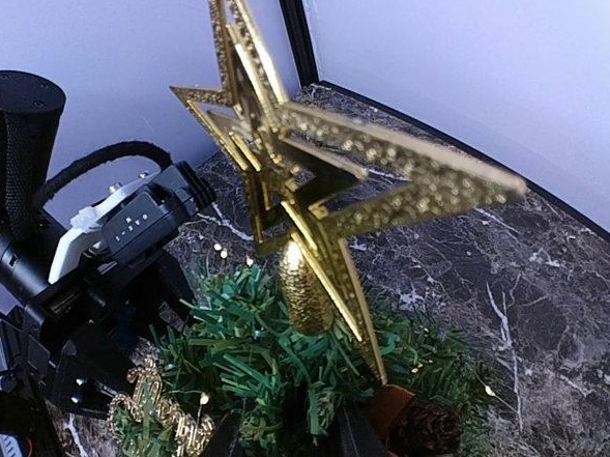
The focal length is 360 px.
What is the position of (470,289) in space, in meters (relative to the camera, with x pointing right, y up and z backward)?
(0.189, -0.069, -0.371)

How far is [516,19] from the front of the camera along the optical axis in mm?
317

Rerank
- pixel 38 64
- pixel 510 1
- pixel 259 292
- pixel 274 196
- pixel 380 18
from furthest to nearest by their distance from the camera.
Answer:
1. pixel 380 18
2. pixel 38 64
3. pixel 510 1
4. pixel 259 292
5. pixel 274 196

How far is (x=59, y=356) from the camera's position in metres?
0.13

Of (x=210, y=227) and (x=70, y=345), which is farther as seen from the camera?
(x=210, y=227)

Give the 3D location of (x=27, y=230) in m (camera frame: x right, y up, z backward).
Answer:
(-0.155, 0.000, -0.157)

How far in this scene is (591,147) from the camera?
0.34m

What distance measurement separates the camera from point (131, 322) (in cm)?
19.9

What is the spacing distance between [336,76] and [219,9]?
25.61 inches

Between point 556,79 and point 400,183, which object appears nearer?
point 556,79

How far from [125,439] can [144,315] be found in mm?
117

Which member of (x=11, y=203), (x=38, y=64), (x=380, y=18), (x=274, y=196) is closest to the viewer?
(x=274, y=196)

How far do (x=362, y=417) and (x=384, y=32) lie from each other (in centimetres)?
54.6

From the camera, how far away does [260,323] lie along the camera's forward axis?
0.10 meters

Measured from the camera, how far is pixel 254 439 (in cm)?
7.6

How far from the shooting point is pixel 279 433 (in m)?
0.08

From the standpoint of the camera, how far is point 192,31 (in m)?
0.48

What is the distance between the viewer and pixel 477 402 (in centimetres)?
30.0

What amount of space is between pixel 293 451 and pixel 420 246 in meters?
0.36

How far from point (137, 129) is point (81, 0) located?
224 mm

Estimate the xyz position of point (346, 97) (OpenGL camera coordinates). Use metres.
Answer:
(0.075, 0.234, -0.607)

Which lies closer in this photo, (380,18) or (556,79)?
(556,79)

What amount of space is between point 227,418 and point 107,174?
0.53 m
